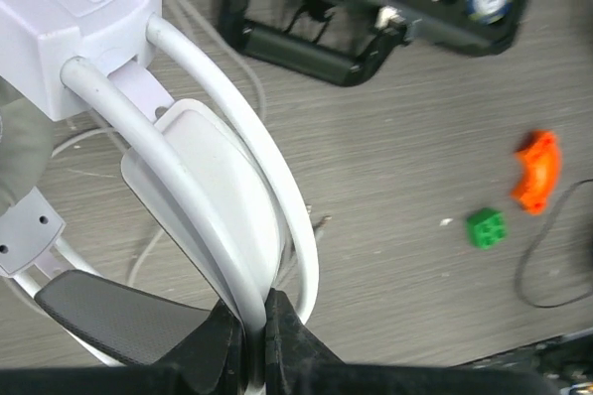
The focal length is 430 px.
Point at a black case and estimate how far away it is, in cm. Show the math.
Location: (437, 22)
Edge pixels: (228, 43), (513, 43)
Size in the image = 513 - 228 = 285 px
Physical size ≈ 23.4 cm
Distance = focal length * physical size / size in the image = 430 * 23.4 / 285 = 35.3 cm
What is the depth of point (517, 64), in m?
0.415
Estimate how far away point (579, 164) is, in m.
0.476
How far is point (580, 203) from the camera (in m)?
0.496
